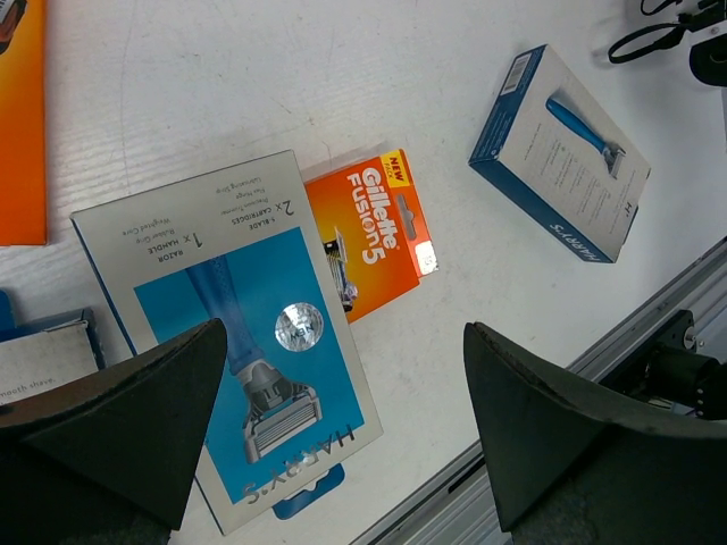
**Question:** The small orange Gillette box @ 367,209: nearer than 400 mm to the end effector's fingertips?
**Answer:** yes

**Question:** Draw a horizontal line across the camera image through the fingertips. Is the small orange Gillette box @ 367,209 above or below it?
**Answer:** above

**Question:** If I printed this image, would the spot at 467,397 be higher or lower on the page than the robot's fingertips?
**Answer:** lower

